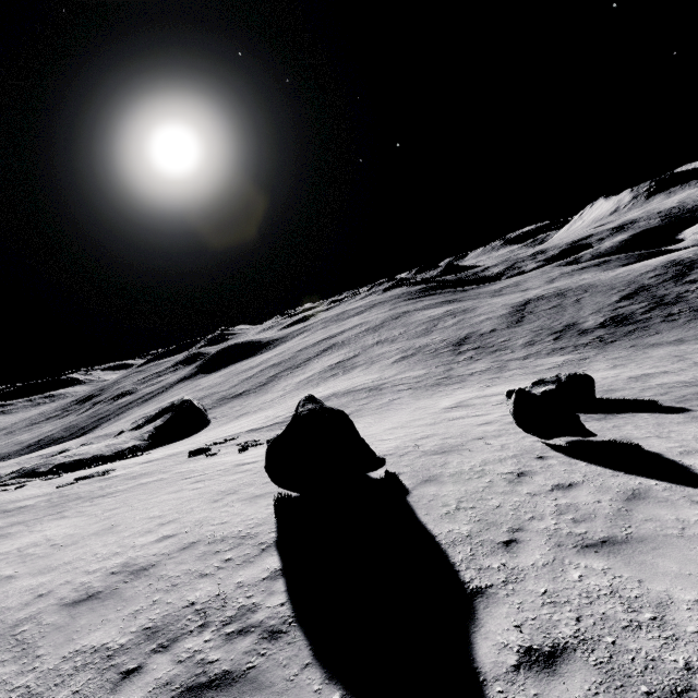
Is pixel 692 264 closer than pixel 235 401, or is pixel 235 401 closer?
pixel 692 264

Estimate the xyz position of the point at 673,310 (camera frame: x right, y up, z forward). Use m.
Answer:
(30.42, 3.63, 32.72)

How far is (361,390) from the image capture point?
3194cm

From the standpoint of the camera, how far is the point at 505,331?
43250 mm

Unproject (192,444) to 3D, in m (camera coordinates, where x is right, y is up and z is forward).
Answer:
(-12.64, -7.71, 28.19)

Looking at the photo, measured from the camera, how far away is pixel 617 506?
245 inches

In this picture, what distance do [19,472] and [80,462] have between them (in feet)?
22.6

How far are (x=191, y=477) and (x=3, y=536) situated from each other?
5870 millimetres

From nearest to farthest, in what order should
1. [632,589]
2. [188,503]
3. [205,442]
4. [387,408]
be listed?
[632,589], [188,503], [387,408], [205,442]

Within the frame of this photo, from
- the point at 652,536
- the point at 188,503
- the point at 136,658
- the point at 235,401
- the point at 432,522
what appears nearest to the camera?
the point at 136,658

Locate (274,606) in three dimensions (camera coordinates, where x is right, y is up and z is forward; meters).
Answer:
(-1.16, -4.02, 5.44)

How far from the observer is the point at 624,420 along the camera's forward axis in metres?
11.8

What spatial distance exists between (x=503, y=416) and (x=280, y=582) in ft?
40.9

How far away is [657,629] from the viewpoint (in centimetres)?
387

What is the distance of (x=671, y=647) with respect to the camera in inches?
144

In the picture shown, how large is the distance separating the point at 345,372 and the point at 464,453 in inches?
1587

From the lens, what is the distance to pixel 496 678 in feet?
12.2

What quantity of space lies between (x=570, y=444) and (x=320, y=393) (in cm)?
3090

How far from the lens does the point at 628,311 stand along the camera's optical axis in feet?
119

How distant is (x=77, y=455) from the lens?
126ft

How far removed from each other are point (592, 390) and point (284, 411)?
24330 millimetres

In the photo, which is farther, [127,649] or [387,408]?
[387,408]

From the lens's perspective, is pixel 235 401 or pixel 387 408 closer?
pixel 387 408
